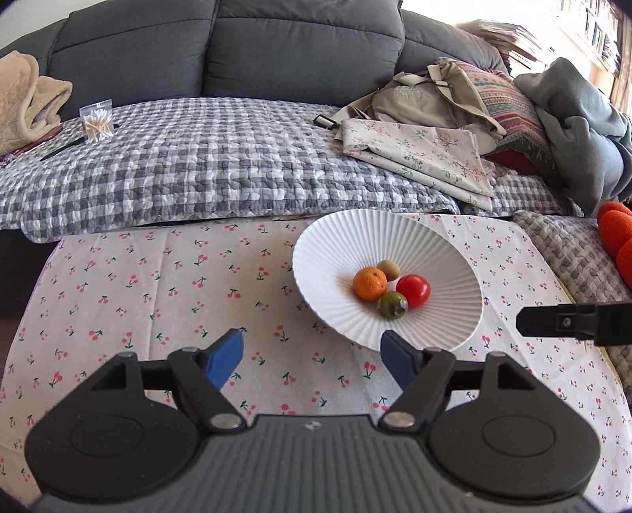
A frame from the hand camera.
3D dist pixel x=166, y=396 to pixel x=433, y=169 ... 505 mm
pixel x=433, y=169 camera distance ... 463 mm
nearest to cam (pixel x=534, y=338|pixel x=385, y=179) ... pixel x=534, y=338
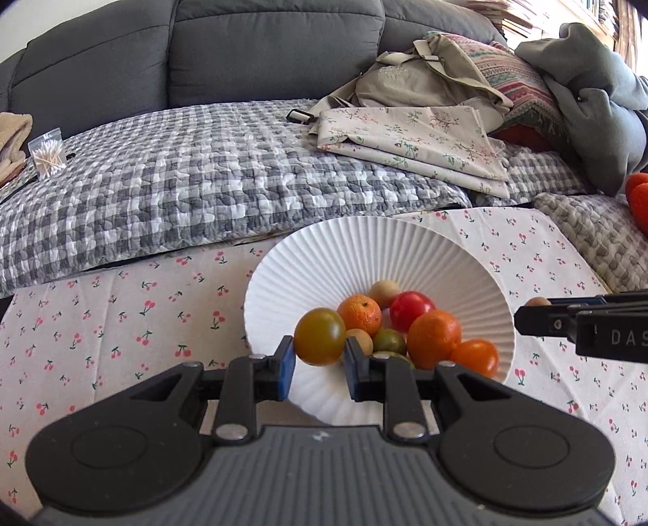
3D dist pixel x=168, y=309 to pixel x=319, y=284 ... 142 mm
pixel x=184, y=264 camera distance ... 296 mm
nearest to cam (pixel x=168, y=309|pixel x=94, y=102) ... pixel x=168, y=309
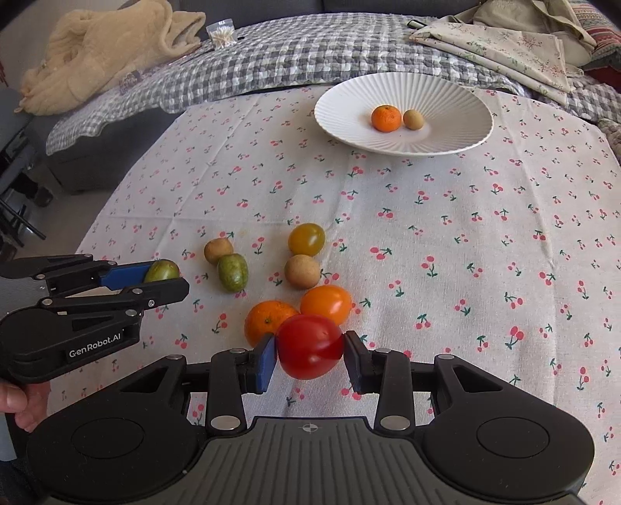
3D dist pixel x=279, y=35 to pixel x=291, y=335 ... 669 mm
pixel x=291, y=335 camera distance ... 129 mm
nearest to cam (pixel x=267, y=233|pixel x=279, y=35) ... pixel x=267, y=233
